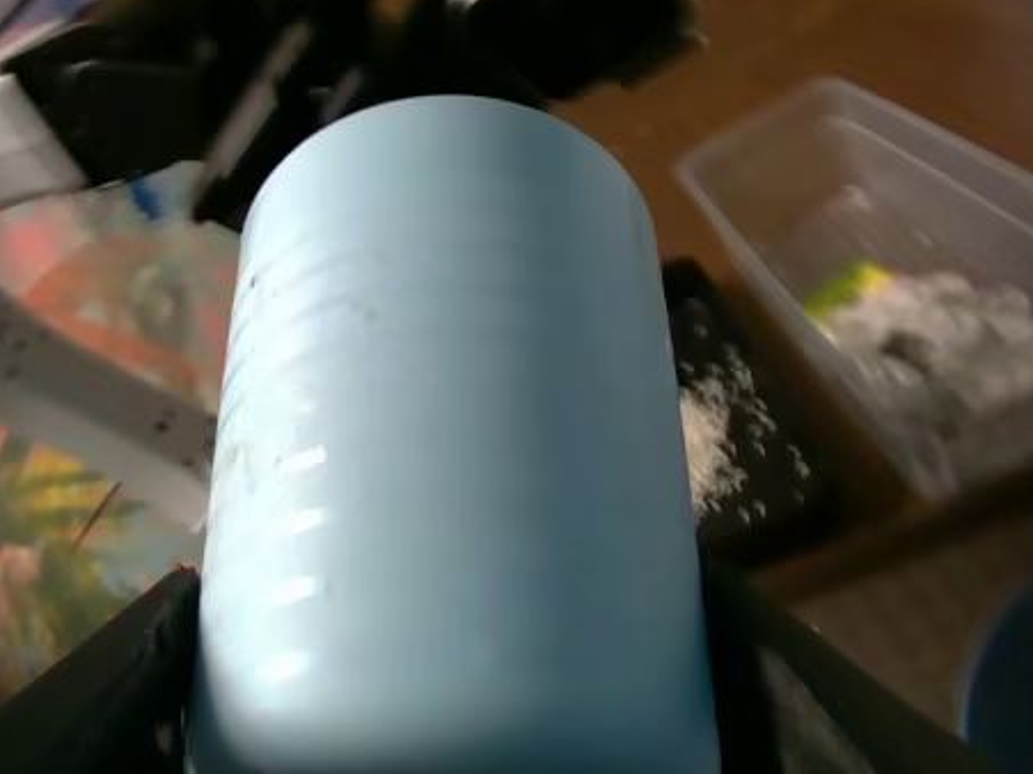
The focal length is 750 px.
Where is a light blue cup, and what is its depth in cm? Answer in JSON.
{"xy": [454, 603], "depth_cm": 6.7}
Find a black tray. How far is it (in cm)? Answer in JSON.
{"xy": [770, 518], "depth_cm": 41.7}
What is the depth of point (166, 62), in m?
0.25
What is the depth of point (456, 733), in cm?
6.3
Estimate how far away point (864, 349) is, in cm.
40.8
